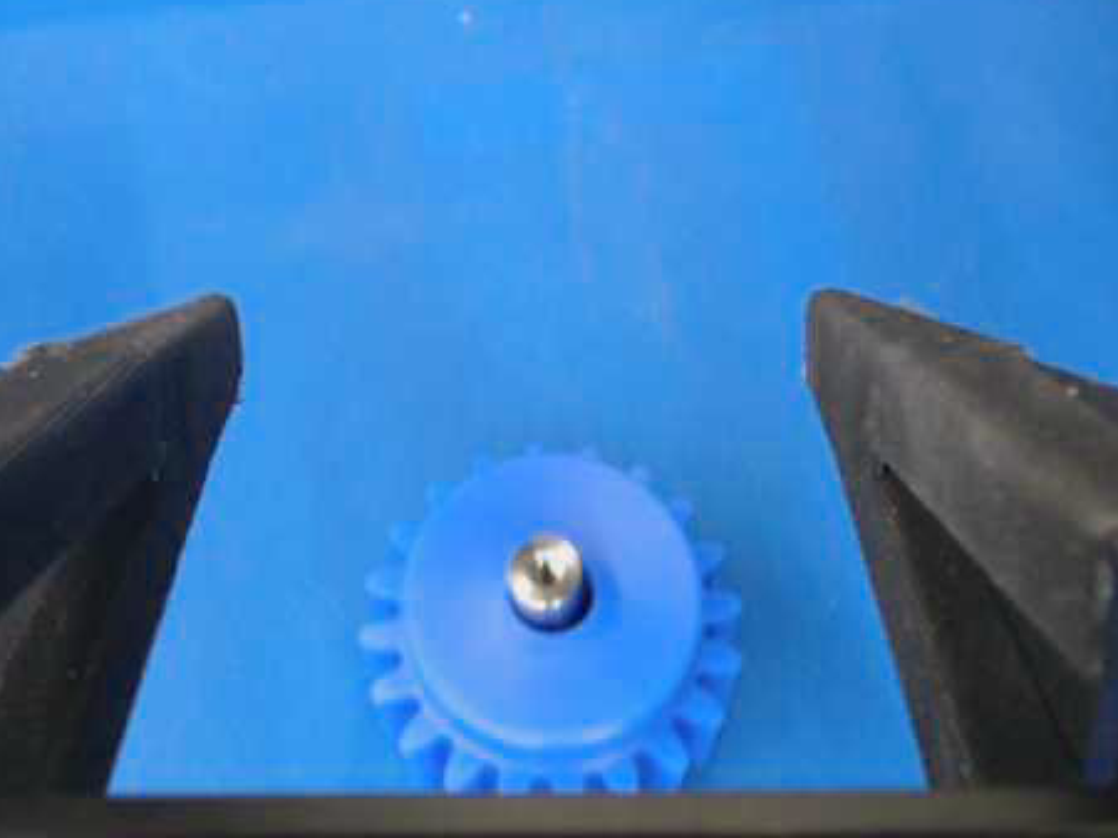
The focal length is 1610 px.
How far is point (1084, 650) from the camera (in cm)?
9.5
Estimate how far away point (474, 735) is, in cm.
24.6
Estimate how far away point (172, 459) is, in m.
0.138
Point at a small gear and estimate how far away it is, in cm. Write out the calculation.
Location: (546, 640)
Endpoints: (370, 622), (735, 622)
Apparent span = 735 − 370 = 365 px
Real span ≈ 6.1 cm
Depth = focal length × real span ÷ apparent span = 1610 × 6.1 ÷ 365 = 26.9 cm
